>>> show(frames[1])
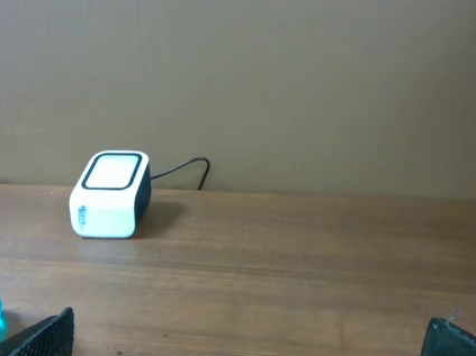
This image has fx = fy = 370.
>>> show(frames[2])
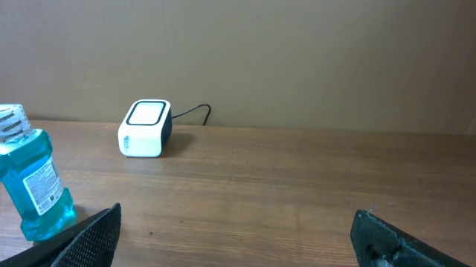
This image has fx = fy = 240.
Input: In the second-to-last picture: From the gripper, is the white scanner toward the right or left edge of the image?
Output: left
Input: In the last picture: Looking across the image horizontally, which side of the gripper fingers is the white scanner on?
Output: left
